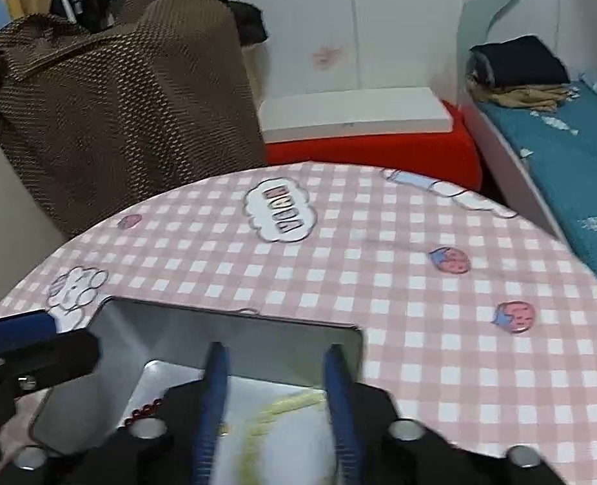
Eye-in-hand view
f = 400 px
Which one is closer to the lens, the spot at x=308, y=357 or the spot at x=438, y=347, in this image? Answer in a sentence.
Answer:
The nearer one is the spot at x=308, y=357.
What's the z-distance of the spot at x=67, y=427 from the camera (millimetres)? Roughly is fine. Answer in a sentence.
Answer:
The camera is 165 mm from the spot at x=67, y=427.
In this photo, does the spot at x=319, y=22 lie less than 700 mm from the point the shot was taken from? Reply YES or NO.
Answer:
NO
Taking depth into account, what's the distance between the spot at x=438, y=347 and the spot at x=320, y=210 (millimetres)? Roughly is fine. Answer in a sentence.
Answer:
My estimate is 164 mm.
